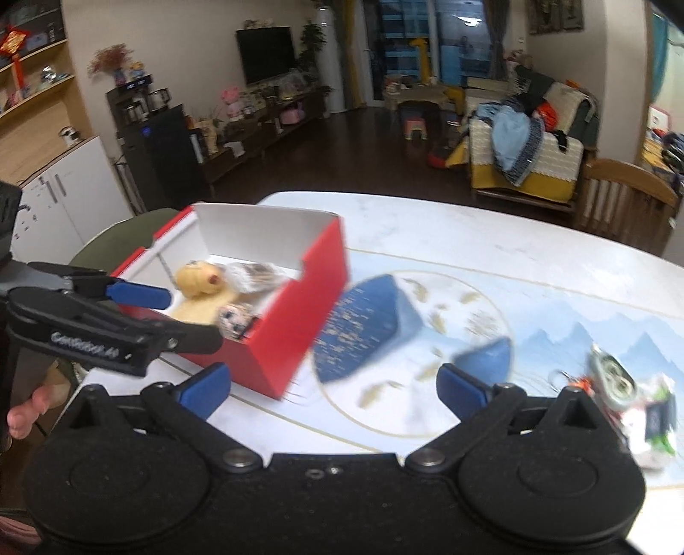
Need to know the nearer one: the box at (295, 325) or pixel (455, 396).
pixel (455, 396)
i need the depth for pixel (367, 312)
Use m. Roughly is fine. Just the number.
0.41
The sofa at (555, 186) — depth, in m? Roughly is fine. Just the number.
1.49
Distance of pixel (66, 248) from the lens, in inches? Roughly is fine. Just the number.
54
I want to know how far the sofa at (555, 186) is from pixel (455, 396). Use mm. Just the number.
1989
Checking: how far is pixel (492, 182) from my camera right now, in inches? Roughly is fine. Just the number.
67
